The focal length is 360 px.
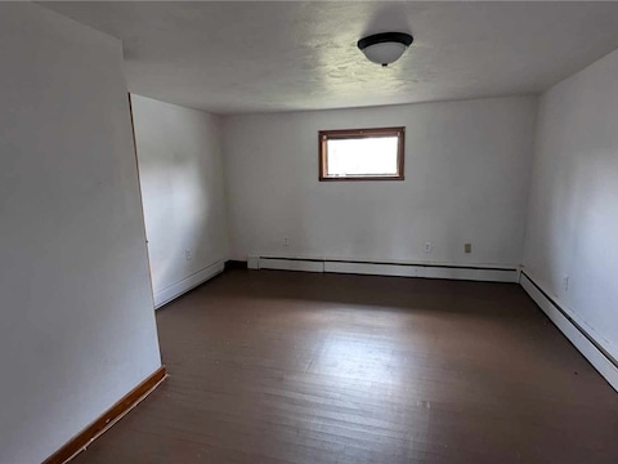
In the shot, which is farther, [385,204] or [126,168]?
[385,204]

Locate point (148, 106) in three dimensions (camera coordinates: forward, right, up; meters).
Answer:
(3.51, -1.54, 1.21)

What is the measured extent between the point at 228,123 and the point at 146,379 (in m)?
3.47

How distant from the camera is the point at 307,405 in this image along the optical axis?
85.1 inches

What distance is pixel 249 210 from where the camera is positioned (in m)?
5.02

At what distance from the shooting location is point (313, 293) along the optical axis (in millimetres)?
4058

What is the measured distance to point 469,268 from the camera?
4298mm

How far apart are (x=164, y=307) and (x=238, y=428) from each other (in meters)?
2.07

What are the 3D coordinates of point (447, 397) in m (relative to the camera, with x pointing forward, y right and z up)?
(2.18, 0.84, -1.01)

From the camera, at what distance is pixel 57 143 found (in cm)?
172

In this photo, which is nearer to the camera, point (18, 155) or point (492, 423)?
point (18, 155)

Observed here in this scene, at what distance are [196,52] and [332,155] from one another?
266 cm

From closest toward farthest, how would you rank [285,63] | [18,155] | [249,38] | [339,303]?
[18,155], [249,38], [285,63], [339,303]

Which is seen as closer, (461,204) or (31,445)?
(31,445)

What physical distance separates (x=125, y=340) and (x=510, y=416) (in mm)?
2253

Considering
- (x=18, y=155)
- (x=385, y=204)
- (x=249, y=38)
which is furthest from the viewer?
(x=385, y=204)

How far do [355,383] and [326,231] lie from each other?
2619 millimetres

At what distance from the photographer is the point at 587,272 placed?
261 centimetres

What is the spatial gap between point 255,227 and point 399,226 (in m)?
1.96

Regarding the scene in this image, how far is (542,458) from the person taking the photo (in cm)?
172

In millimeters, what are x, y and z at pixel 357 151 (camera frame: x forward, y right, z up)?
(4536, 610, 1015)

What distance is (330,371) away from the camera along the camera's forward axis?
8.20 ft

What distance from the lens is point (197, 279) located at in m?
4.40
